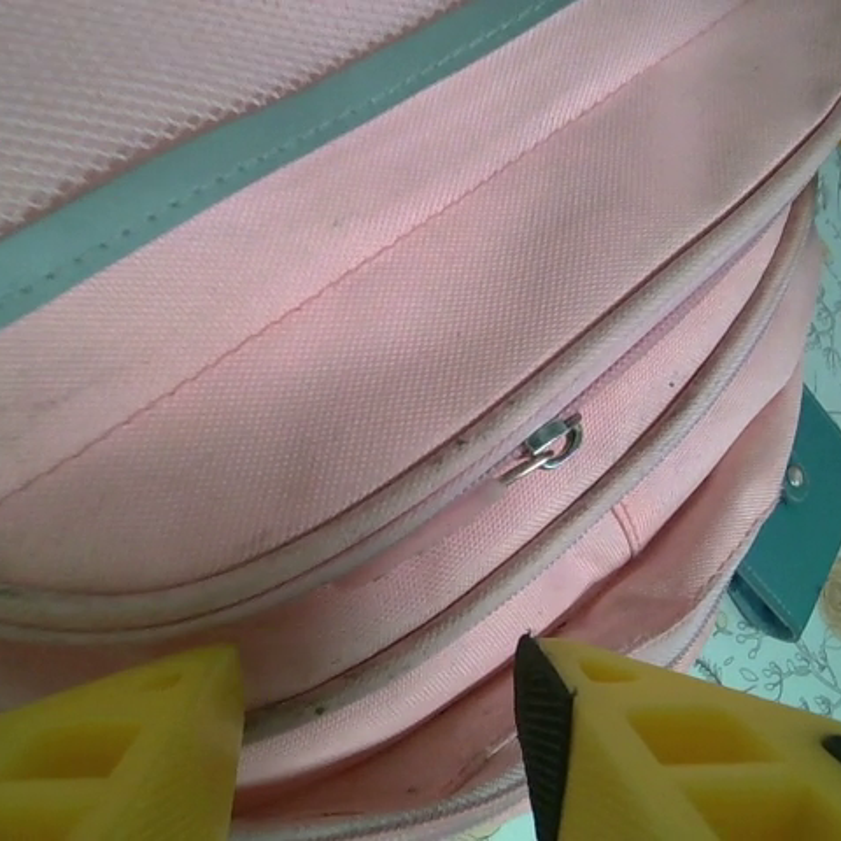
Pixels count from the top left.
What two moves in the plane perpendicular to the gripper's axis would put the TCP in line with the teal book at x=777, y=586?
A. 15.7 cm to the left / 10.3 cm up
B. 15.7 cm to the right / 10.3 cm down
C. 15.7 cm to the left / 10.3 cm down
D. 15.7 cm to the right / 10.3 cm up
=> B
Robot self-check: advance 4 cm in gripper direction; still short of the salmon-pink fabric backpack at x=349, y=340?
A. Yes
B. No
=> B
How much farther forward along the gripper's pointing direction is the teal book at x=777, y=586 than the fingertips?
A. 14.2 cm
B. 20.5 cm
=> A
